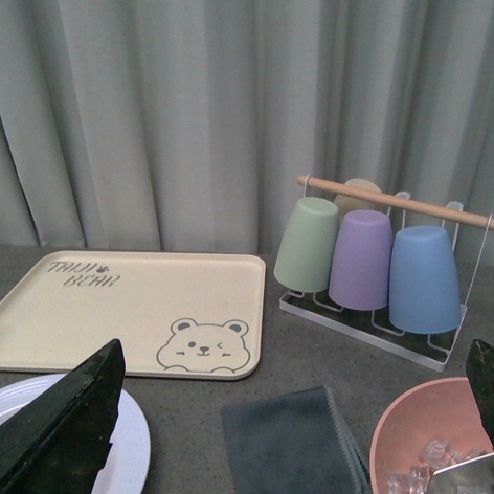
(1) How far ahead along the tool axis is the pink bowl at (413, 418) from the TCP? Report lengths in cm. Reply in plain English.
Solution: The approach depth from the fingertips to the pink bowl at (413, 418) is about 16.3 cm.
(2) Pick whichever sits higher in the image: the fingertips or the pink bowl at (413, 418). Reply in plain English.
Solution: The fingertips are higher in the image.
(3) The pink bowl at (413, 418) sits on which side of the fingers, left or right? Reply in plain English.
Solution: With the gripper as reference, the pink bowl at (413, 418) sits to the right.
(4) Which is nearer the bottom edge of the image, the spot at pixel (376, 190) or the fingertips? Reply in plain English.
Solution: The fingertips are closer to the bottom edge than the spot at pixel (376, 190).
